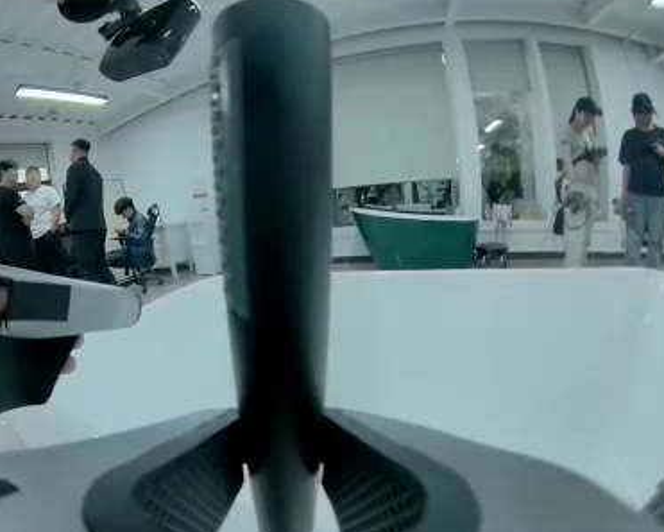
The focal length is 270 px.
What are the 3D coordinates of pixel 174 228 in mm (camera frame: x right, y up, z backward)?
(-2230, 555, -3429)

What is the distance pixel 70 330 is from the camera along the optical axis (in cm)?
9.8

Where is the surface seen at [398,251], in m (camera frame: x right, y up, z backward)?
(0.631, 0.136, -2.578)

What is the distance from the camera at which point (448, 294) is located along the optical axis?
613mm

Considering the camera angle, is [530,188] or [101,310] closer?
[101,310]

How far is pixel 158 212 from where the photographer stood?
305.5cm

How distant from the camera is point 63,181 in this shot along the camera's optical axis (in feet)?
9.42

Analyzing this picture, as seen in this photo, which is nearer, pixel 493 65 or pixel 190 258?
pixel 493 65

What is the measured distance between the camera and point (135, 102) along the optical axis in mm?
3077

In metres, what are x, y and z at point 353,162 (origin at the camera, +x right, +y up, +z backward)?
(0.275, 1.240, -3.154)

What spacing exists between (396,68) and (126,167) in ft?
14.01

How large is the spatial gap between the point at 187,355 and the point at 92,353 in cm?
18.9

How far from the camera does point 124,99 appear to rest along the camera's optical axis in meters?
2.93

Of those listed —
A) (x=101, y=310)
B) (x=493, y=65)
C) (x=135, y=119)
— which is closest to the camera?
(x=101, y=310)

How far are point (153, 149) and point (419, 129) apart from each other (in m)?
3.75

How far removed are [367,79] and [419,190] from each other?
144.2 cm

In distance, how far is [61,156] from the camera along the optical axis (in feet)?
9.15

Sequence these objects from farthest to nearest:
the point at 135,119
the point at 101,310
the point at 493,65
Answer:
the point at 135,119 > the point at 493,65 > the point at 101,310

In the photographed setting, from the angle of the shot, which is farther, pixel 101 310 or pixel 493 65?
pixel 493 65

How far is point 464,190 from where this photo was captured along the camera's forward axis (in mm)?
2895

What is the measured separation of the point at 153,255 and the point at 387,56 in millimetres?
3733

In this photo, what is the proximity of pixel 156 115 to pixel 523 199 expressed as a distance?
504.4 centimetres

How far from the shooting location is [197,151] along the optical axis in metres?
3.28
